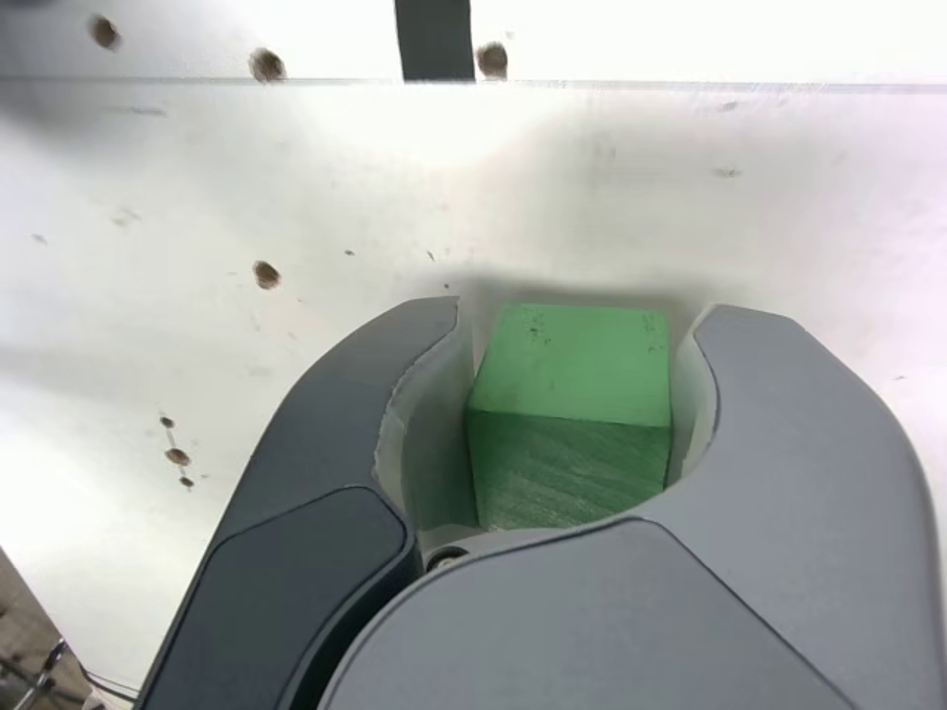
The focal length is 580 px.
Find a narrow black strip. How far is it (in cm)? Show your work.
Location: (435, 37)
Opposite edges: (398, 41), (470, 39)
Apparent size = √((470 - 398)² + (41 - 39)²) = 72 px
Actual size ≈ 1.9 cm
Depth = focal length × actual size / apparent size = 580 × 1.9 / 72 = 15.3 cm
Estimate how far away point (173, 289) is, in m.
0.213
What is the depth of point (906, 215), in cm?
14.8
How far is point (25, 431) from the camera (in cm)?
28.1
